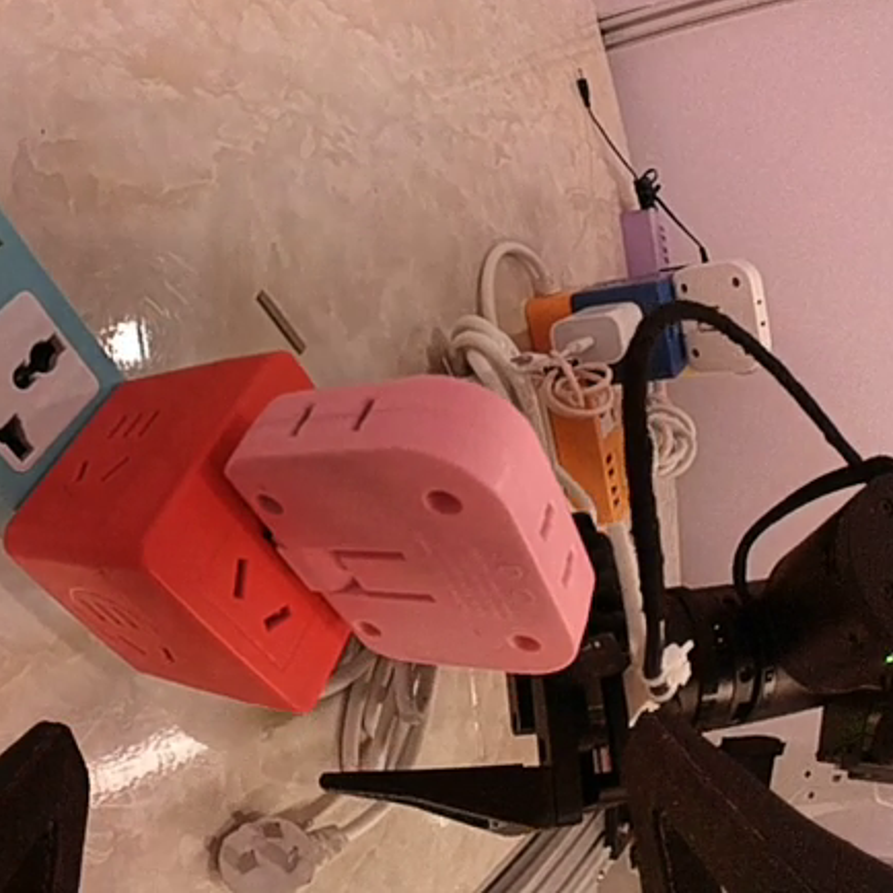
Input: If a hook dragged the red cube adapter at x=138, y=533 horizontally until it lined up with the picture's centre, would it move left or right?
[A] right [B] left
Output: A
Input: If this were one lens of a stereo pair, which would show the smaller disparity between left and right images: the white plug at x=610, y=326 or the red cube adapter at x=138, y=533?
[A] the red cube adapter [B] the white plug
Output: B
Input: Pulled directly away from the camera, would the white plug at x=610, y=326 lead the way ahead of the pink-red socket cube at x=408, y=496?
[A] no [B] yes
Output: B
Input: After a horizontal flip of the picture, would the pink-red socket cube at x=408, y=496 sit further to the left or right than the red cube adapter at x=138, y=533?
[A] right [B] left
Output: B
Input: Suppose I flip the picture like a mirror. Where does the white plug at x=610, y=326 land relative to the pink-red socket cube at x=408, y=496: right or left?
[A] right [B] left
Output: B
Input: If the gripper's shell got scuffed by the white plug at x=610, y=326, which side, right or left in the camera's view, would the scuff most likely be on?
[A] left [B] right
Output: B
